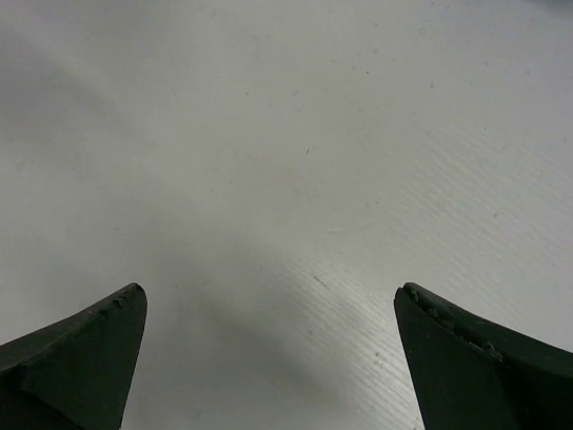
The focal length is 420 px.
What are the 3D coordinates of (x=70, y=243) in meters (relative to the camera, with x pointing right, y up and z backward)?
(-0.132, -0.018, -0.248)

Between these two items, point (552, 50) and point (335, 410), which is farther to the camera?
point (552, 50)

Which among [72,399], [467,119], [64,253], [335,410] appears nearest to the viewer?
[72,399]

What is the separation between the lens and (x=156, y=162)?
260mm

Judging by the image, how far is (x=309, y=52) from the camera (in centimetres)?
27.9

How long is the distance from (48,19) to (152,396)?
262 mm

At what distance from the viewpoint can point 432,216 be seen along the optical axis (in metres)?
0.251

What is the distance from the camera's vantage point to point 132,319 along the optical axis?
13.1 cm

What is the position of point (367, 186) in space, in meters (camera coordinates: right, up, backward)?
(0.049, 0.018, -0.256)

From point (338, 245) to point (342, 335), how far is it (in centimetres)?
5.2

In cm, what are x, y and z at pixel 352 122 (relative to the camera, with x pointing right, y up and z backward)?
(4.2, 5.8, -26.6)

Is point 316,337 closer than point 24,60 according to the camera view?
Yes

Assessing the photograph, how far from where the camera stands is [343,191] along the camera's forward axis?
0.255 m

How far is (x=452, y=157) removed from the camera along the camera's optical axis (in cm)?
26.1

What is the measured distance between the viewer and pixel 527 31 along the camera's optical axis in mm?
282

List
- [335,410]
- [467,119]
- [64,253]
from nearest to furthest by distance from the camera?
[335,410]
[64,253]
[467,119]

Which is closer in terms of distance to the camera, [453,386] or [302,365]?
[453,386]

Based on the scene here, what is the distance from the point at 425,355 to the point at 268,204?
150mm

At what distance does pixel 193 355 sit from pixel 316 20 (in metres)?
0.230

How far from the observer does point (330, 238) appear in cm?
24.8

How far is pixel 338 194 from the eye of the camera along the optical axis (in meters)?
0.255

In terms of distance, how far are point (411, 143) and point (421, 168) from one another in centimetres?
1.7

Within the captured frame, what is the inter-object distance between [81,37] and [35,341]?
25.9 centimetres
